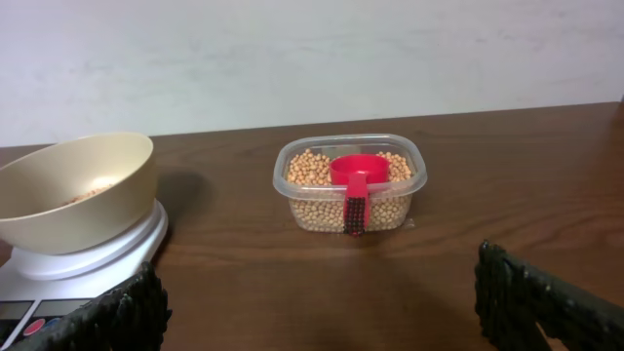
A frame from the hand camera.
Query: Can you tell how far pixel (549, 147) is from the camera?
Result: 47.0 cm
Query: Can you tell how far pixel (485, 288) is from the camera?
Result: 8.3 cm
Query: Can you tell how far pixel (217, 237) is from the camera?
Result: 36.4 cm
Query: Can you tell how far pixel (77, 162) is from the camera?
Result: 39.0 cm
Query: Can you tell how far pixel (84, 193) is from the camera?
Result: 39.2 cm
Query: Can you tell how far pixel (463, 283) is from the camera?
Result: 28.5 cm
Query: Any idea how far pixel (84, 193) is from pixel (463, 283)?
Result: 44.0 cm
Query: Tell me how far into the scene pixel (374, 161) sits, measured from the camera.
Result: 35.6 cm
